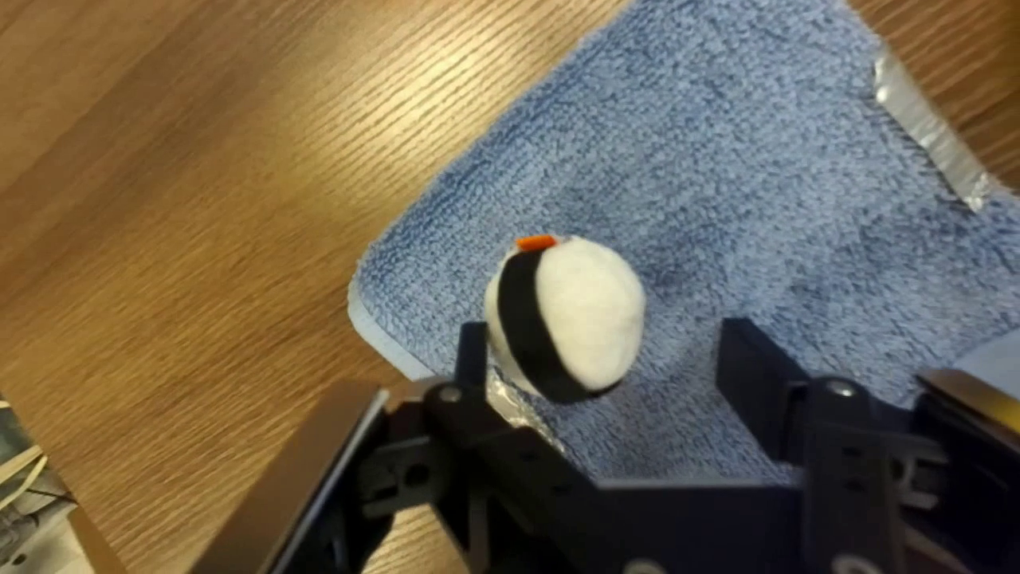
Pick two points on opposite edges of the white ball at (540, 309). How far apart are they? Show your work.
Actual span ≈ 4.3 cm
Edge pixels: (487, 288), (639, 348)
Apparent span = sqrt((639 - 487)^2 + (348 - 288)^2) = 163 px
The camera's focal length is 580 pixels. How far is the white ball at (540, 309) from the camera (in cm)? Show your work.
Depth = focal length * actual span / apparent span = 580 * 4.3 / 163 = 15.3 cm
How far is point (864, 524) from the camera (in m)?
0.077
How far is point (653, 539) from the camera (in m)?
0.077
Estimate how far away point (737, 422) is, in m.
0.175
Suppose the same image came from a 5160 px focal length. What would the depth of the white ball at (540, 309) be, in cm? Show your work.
Depth = focal length * actual span / apparent span = 5160 * 4.3 / 163 = 136.1 cm
